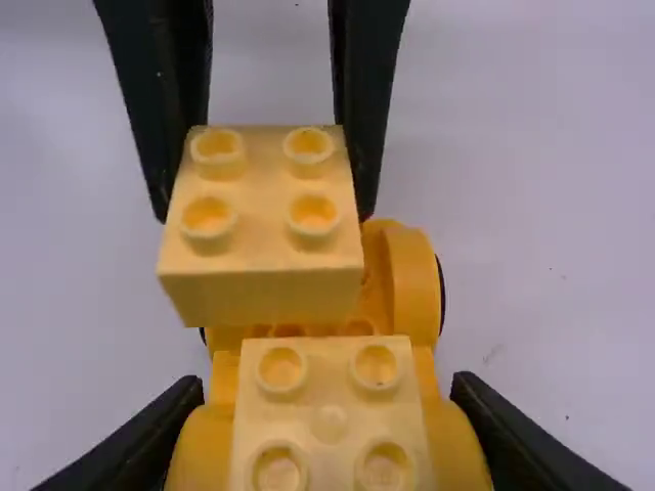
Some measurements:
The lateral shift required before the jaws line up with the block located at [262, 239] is 11 mm to the left.
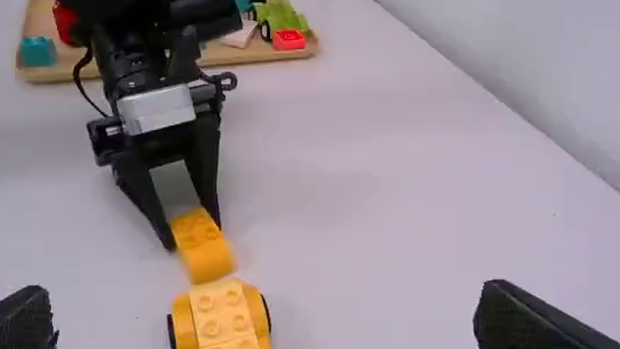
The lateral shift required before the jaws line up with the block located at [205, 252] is 42 mm to the left.
